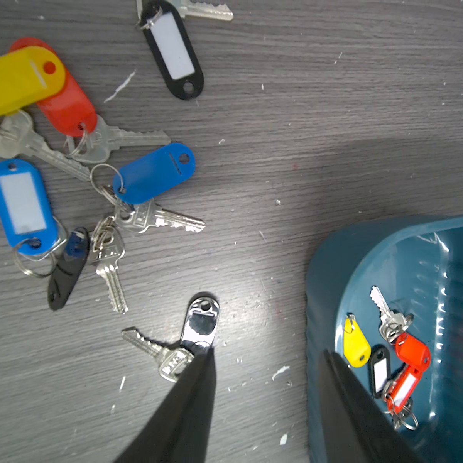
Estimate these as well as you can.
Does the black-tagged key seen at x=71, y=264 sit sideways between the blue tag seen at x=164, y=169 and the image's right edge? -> no
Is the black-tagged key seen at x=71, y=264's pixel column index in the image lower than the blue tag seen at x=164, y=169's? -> yes
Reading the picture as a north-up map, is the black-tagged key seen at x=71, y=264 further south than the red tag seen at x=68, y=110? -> yes
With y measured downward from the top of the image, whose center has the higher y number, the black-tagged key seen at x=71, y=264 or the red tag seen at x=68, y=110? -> the black-tagged key
